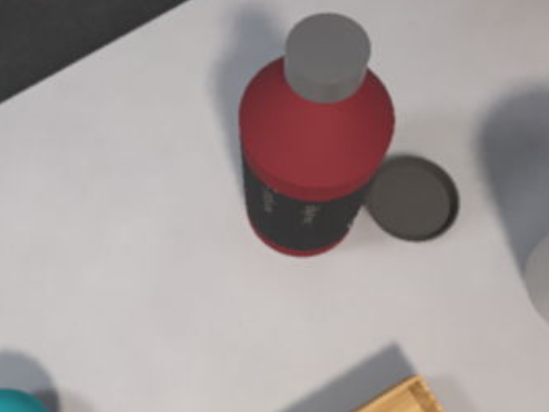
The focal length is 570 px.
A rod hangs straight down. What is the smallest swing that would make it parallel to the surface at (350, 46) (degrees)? 90°.
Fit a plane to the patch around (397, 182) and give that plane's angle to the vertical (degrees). 90°.
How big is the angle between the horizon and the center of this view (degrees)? 70°.
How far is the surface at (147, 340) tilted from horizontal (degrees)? 0°.
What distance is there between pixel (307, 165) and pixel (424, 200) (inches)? 5.7in.
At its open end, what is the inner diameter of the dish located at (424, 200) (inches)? 2.0in.
